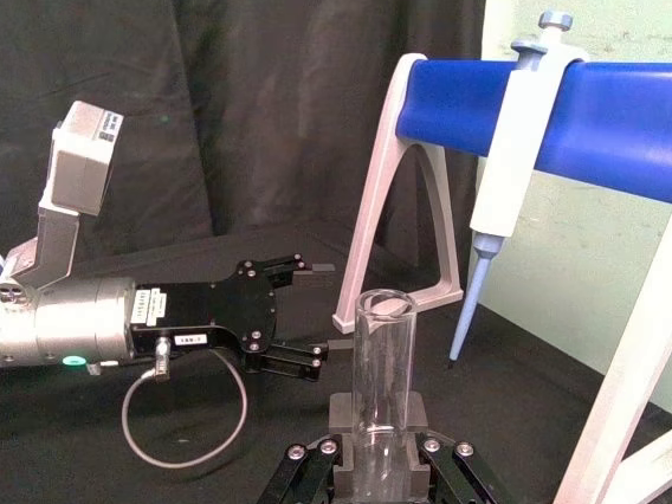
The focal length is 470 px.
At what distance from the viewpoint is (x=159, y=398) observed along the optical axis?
40.7 centimetres

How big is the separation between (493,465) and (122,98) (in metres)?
0.608

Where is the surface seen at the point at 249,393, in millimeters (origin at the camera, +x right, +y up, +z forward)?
(-78, -127, 415)

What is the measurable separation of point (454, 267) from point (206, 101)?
42.5 centimetres

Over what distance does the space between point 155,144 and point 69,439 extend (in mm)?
422

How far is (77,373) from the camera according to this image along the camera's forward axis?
0.439 m

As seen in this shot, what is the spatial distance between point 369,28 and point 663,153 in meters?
0.588

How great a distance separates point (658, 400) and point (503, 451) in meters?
0.503

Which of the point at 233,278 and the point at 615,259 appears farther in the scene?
the point at 615,259

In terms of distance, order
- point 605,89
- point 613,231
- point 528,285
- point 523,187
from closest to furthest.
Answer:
1. point 605,89
2. point 523,187
3. point 613,231
4. point 528,285

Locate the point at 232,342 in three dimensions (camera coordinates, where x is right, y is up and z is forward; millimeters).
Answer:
(-72, -63, 325)

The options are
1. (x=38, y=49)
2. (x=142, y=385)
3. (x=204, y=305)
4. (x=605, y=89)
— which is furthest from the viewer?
(x=38, y=49)

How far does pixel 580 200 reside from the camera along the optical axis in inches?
29.21

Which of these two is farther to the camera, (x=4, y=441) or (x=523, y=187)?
(x=4, y=441)

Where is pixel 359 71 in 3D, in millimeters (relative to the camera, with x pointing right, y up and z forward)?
(37, 291, 755)

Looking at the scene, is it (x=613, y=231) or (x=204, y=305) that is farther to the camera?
(x=613, y=231)

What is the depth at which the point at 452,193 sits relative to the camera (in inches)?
34.64

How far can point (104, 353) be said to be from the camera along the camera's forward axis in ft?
0.991

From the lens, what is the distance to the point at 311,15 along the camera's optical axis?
2.310ft

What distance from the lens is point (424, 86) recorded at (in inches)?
16.43

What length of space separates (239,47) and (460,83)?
0.417 metres

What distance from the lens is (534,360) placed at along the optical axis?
46.6 centimetres

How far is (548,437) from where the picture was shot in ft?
1.236
